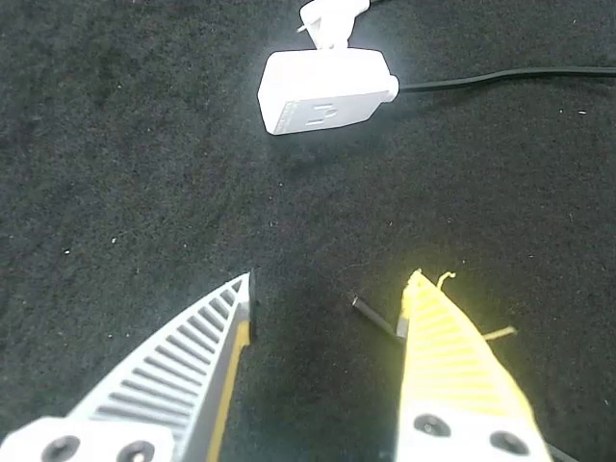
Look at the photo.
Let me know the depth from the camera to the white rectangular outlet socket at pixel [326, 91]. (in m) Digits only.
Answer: 0.172
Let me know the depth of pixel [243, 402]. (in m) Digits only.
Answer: 0.161
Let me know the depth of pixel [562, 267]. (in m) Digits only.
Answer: 0.201
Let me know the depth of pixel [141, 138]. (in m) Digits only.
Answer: 0.186
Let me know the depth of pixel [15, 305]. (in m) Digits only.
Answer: 0.158
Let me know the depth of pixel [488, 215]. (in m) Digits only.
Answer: 0.203
